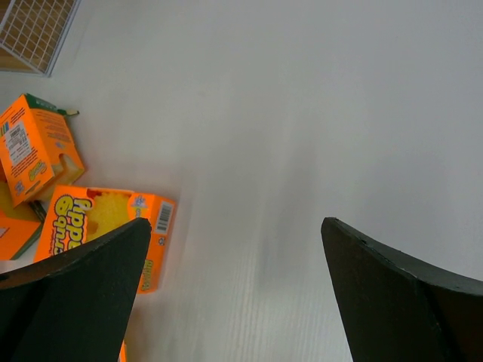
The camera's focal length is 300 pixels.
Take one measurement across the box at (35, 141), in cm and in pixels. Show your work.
True size: about 13.3 cm
Edges: (21, 95), (51, 194)
Apparent size = sqrt((51 - 21)^2 + (194 - 95)^2) = 103 px
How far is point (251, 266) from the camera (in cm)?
31.1
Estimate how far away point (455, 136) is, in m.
0.301
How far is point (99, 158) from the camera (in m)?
0.388
